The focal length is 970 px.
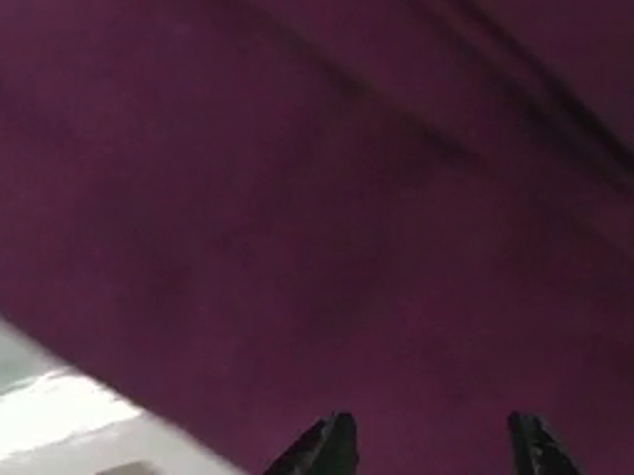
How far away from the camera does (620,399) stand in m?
0.209

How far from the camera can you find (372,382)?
0.204m

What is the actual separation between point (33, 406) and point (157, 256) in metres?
0.056

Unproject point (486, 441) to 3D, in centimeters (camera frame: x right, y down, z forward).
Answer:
(3.7, 4.5, 20.8)

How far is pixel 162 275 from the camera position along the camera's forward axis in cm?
19.6

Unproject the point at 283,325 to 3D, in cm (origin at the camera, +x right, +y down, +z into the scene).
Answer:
(-0.6, 1.8, 19.9)

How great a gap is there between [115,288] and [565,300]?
9.2cm

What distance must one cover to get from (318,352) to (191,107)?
5.5cm

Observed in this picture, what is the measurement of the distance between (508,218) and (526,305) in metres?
0.019

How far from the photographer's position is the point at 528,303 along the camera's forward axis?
0.201 m

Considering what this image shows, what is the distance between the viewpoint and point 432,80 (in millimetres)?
190

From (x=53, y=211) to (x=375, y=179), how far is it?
2.41 inches

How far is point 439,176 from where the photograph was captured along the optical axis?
0.196 metres

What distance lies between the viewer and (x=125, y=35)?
182 mm

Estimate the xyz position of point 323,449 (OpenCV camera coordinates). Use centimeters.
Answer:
(0.1, 2.7, 12.5)

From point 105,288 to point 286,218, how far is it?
1.48 inches

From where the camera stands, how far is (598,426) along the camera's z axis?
21.0 cm

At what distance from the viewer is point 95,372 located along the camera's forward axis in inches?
8.02
